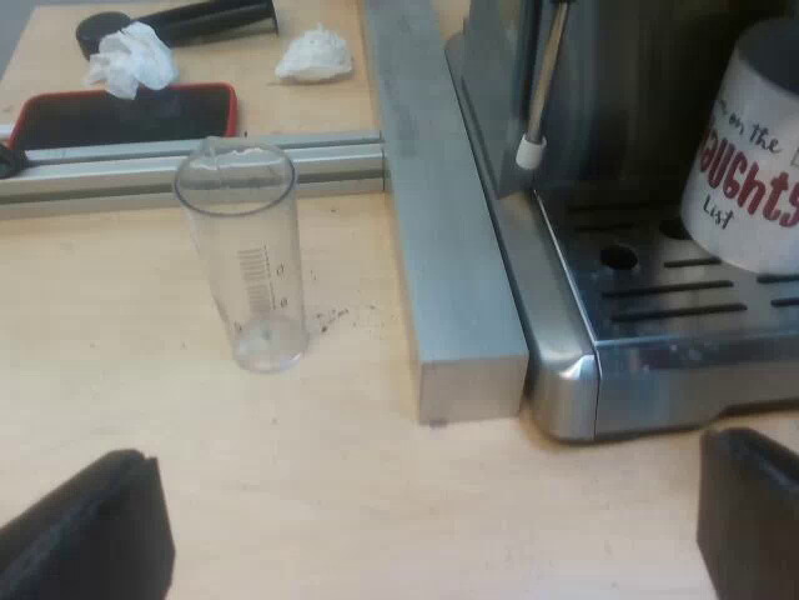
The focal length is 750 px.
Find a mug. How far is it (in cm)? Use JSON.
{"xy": [749, 163], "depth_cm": 34.2}
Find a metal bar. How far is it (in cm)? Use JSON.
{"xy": [437, 225], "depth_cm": 41.1}
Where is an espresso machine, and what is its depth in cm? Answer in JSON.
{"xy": [568, 375], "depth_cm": 34.5}
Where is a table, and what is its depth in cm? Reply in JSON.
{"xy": [250, 438], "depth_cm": 37.7}
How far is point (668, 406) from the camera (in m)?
0.362
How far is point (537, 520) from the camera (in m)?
0.349
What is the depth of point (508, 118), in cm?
39.7
